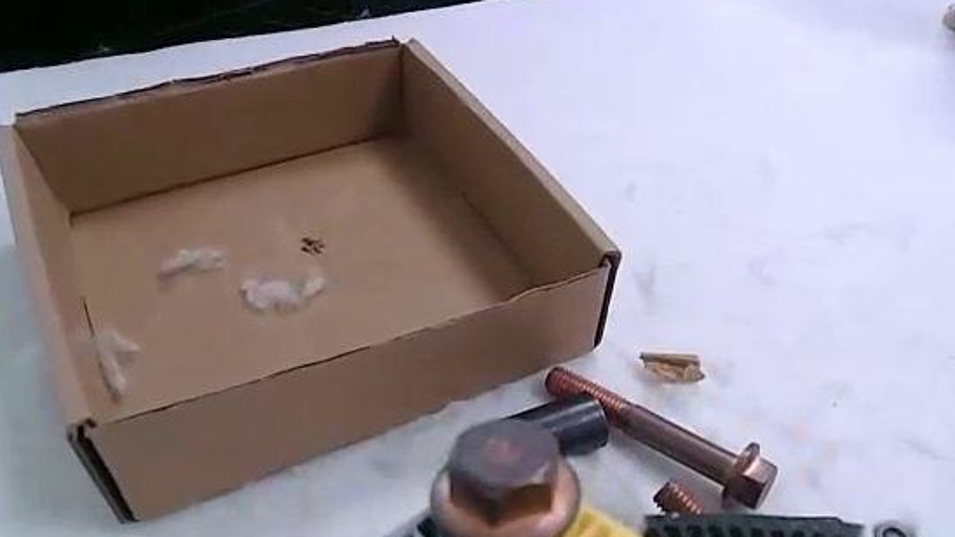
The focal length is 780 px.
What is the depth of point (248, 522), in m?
0.25
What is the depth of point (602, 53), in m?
0.47
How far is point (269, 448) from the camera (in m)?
0.25
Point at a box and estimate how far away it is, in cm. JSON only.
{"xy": [352, 166], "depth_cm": 38.4}
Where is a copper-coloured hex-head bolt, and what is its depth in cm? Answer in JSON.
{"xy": [504, 501], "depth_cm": 10.9}
